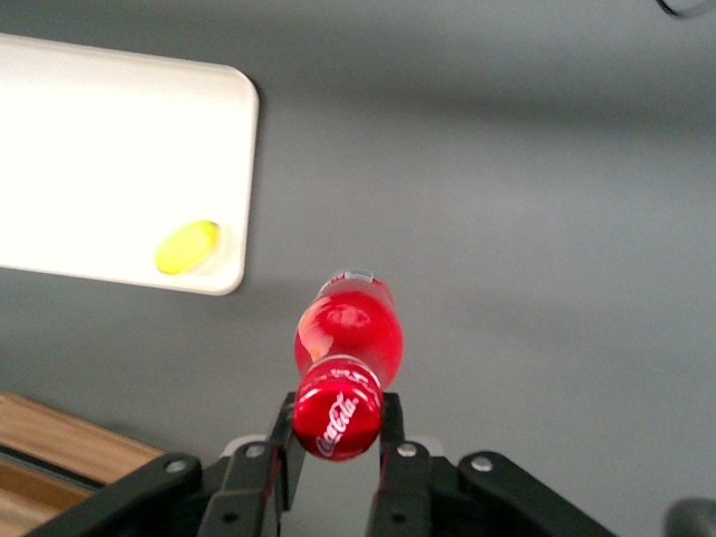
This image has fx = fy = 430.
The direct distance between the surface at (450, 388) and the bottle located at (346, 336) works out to 0.44 m.
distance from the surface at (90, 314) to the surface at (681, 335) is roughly 0.77 m
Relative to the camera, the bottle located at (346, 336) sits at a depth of 0.17 m.
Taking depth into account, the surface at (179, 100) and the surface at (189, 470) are 0.50 m apart.
